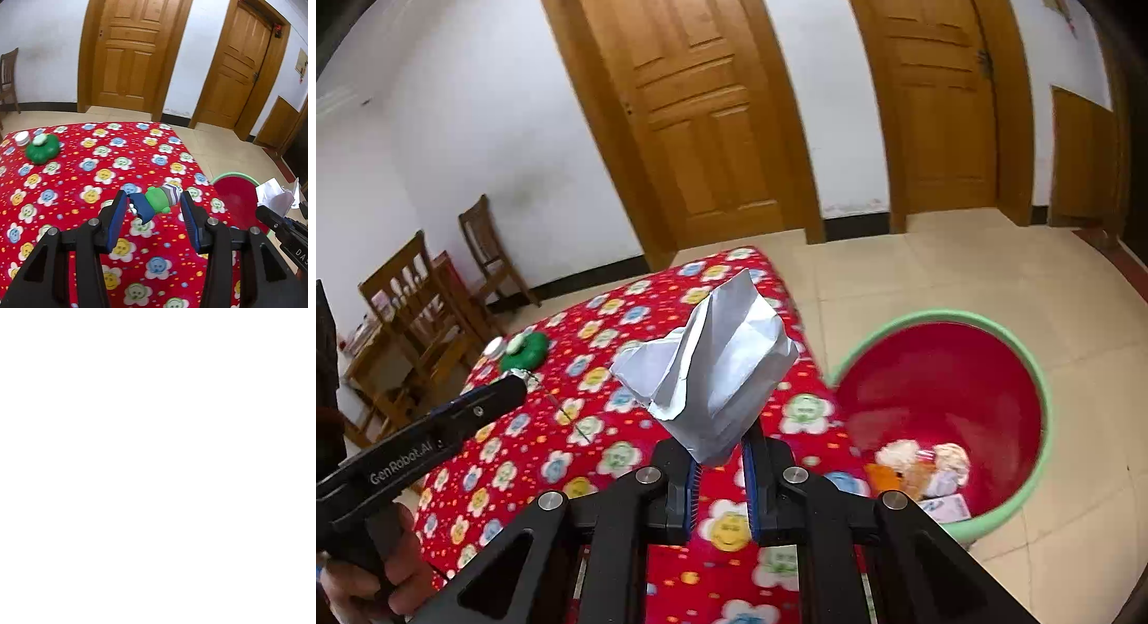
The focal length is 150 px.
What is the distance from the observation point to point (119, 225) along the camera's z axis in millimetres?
87

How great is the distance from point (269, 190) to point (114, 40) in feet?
5.693

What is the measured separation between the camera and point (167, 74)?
1.295m

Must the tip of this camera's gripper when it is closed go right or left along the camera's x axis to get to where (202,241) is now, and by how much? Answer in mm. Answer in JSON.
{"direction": "right", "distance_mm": 24}

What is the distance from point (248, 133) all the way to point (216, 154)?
857mm

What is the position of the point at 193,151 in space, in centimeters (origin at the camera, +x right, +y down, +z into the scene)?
(39.2, -3.2, 139.7)

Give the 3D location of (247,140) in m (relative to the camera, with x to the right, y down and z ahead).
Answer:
(1.424, -0.205, 1.906)

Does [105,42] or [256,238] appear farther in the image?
[105,42]

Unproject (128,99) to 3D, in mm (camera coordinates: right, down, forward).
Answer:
(-304, -657, 1653)

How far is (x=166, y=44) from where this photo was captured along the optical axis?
122.8cm

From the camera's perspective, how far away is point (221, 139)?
1.715 meters

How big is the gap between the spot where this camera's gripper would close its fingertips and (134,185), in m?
0.148

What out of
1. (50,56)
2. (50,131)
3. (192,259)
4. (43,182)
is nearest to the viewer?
(192,259)

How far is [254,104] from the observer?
160.9 cm

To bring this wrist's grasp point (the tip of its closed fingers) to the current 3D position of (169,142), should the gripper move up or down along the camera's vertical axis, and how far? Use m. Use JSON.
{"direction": "up", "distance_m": 0.070}

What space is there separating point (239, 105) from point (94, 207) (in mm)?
2218

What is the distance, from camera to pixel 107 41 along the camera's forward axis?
1173 millimetres

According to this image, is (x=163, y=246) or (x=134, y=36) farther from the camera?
(x=134, y=36)

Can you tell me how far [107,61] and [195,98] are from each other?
3.517ft

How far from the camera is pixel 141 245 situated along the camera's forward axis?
0.608 ft

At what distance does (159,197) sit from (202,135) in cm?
168.6

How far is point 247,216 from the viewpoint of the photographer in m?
0.407

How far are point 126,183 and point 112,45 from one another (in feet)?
5.265

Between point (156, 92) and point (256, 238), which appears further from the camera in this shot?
point (156, 92)

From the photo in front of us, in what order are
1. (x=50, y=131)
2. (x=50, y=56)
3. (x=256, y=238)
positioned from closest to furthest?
(x=256, y=238)
(x=50, y=131)
(x=50, y=56)

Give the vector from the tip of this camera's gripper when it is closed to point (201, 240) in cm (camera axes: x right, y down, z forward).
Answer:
(2.4, 0.8, -6.5)

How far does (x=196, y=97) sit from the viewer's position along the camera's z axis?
146.6cm
